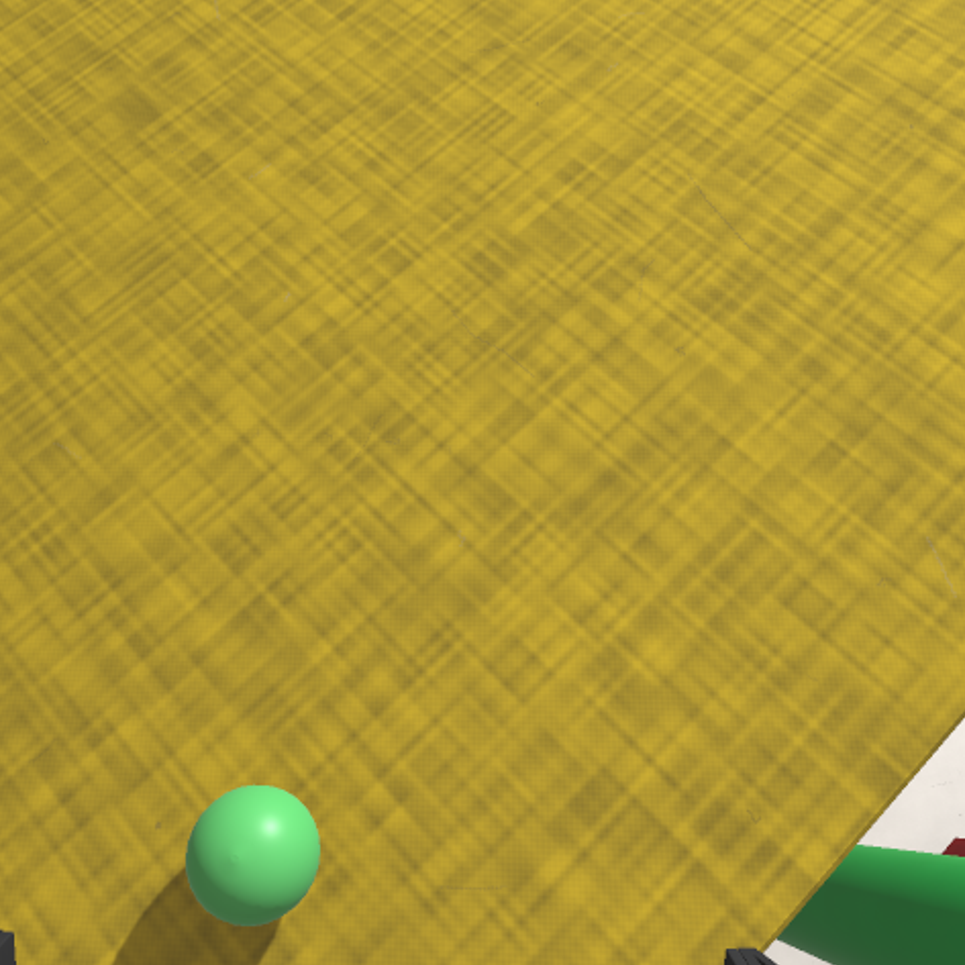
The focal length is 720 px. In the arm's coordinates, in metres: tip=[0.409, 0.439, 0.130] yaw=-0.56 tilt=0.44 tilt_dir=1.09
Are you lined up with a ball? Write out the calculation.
Ball: at (251, 855)
Where the gripper would land: (410, 883)
Gap right in the image ≈ -0.038 m
Gap up in the image ≈ 0.009 m
Image right, in the arm's axes = (cos(yaw), sin(yaw)) = (cos(-0.56), sin(-0.56)) = (0.847, -0.531)
Image up, in the arm's axes = (-sin(yaw), cos(yaw)) = (0.531, 0.847)
Move = gap right · image right + gap up · image up = -0.038 · (0.847, -0.531) + 0.009 · (0.531, 0.847) = (-0.027, 0.028) m
Target = tip + move = (0.409, 0.439) + (-0.027, 0.028) = (0.382, 0.467) m
Length of the move = √((-0.027)² + 0.028²) = 0.039 m
Lined up (within 0.02 m)? 0.039 ≥ 0.02, so no
